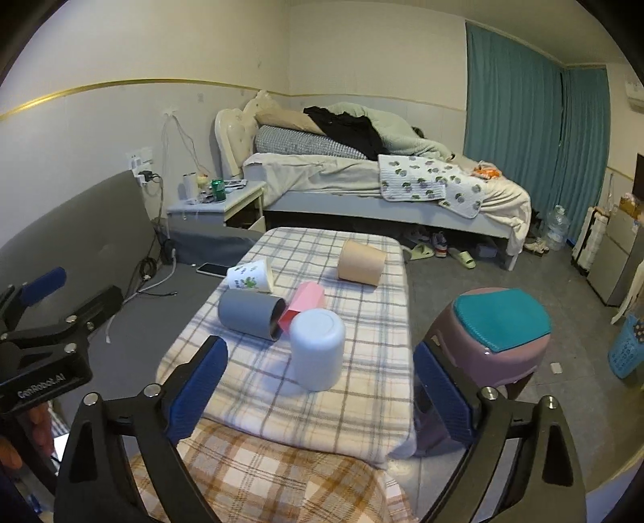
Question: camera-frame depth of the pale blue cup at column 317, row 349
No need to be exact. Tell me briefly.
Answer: I'd estimate 0.27 m.

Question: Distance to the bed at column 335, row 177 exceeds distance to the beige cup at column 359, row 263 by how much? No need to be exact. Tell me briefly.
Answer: I'd say 0.95 m.

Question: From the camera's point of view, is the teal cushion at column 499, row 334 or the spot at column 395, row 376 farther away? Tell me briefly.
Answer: It would be the teal cushion at column 499, row 334.

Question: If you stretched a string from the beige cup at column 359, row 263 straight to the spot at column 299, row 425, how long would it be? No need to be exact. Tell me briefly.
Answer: Best guess: 0.32 m.

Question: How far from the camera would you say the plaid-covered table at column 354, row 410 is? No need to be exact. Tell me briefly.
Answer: Estimated at 0.29 m.

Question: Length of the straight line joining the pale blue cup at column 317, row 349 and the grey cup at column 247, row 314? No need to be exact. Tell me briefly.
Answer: About 0.15 m.

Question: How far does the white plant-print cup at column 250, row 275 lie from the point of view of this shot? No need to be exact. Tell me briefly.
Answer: Roughly 0.46 m.

